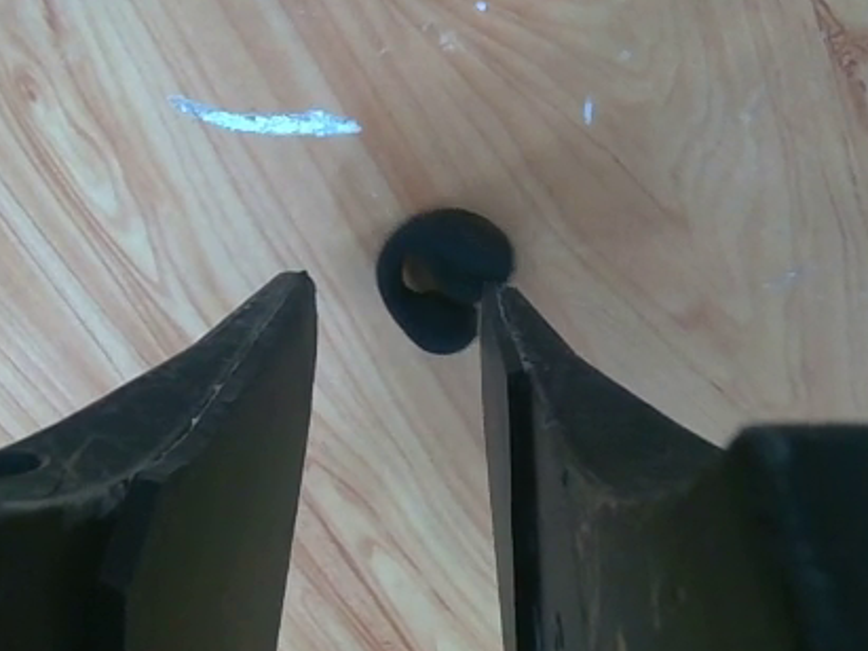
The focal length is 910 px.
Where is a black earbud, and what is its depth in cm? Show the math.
Location: (448, 250)
Endpoints: (405, 332), (475, 213)
Span in the image = sqrt((475 - 405)^2 + (332 - 213)^2) = 138 px
Real span ≈ 2.7 cm
Depth = focal length * real span / span in the image = 910 * 2.7 / 138 = 17.8 cm
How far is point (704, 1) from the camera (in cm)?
14.2
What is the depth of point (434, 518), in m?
0.190
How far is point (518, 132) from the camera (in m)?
0.154
